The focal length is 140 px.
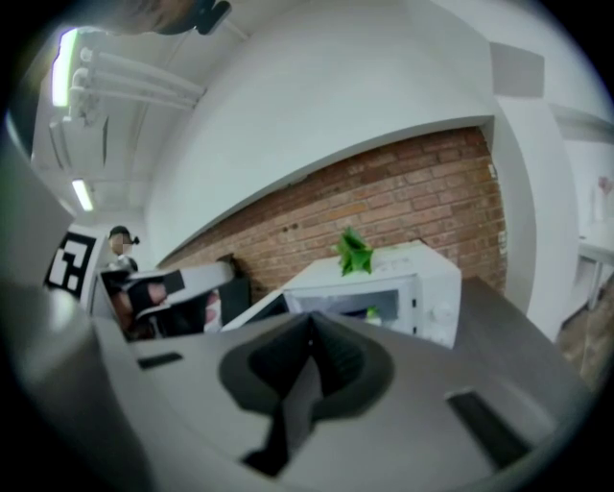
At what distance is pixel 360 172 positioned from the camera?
1.987ft

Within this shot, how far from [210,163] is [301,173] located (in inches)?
30.17

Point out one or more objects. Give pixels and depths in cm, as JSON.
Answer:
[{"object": "microwave", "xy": [422, 279], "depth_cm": 22.2}]

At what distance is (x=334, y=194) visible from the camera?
2.208 feet

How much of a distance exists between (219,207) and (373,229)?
94.6 centimetres

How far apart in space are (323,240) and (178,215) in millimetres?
1580

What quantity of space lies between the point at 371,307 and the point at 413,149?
26.88 inches

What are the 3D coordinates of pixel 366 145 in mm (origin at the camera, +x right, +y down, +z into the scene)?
(228, -385, 494)

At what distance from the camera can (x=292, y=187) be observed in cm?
76.1

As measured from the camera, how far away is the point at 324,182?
2.237ft

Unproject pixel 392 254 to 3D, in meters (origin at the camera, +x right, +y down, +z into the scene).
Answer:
(0.242, 0.035, 0.387)

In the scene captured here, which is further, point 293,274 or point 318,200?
point 293,274

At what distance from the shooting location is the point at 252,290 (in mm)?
1037

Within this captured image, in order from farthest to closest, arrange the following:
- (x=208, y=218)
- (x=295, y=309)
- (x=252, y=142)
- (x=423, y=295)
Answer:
(x=208, y=218), (x=252, y=142), (x=295, y=309), (x=423, y=295)

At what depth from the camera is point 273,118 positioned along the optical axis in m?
0.601

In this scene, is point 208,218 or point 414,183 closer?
point 414,183

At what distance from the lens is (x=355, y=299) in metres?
0.562

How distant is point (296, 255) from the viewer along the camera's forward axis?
81.5 cm
